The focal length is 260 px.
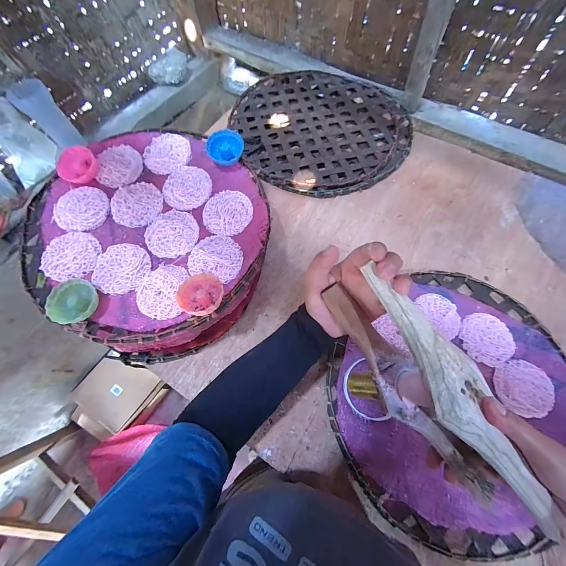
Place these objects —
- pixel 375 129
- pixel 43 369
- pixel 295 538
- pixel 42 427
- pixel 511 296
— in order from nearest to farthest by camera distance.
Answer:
pixel 295 538
pixel 511 296
pixel 375 129
pixel 43 369
pixel 42 427

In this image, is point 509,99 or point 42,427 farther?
point 42,427

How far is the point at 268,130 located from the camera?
604mm

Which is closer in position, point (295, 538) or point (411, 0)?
point (295, 538)

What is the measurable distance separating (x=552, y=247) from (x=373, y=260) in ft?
1.625

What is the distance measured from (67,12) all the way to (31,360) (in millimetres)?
932

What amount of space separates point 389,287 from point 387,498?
0.312m

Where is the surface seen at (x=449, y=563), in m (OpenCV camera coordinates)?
(0.211, 0.355, 0.334)

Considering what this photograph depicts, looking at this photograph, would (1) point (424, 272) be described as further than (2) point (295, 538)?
Yes

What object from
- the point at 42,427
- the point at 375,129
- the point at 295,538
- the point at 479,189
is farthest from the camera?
the point at 42,427

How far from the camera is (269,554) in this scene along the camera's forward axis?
0.220 metres

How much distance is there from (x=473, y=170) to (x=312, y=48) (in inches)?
21.55

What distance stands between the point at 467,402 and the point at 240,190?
40.0cm

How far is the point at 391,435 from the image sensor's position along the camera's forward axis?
0.387 metres

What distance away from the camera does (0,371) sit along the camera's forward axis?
768 millimetres

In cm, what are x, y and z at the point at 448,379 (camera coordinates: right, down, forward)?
(14.2, 8.3, 22.6)

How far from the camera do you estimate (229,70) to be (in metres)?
0.877

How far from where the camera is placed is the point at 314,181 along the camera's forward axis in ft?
1.811

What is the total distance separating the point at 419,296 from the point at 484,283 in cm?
12.1

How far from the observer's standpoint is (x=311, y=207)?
0.547 meters

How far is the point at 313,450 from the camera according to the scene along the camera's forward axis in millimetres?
385

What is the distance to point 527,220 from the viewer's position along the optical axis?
51.1cm

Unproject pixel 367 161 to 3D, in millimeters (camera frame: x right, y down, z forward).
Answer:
(180, -258, 562)
